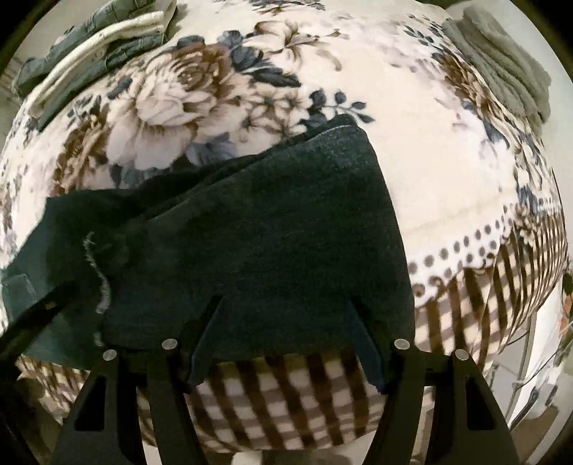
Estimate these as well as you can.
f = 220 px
In the real scene, the floral blanket near x=447, y=171 and the dark pants near x=222, y=235 are separated by 22.7 centimetres, point to point.
In the real scene, point x=293, y=368 and point x=240, y=325 are separated by 5.9 centimetres, point to point.
In the real scene, point x=166, y=181 and point x=259, y=234 are separated by 10.6 centimetres, point to point.
In the real scene, point x=422, y=137 and point x=423, y=277 are separated by 14.3 centimetres, point to point.
The distance between the lens and the floral blanket near x=447, y=171 is 17.5 centimetres.
Point x=422, y=137 has a depth from the camera of 17.8 centimetres.
The dark pants near x=222, y=235 is at a depth of 16.6 centimetres.
The camera is separated from point x=166, y=181 by 17.8 centimetres.
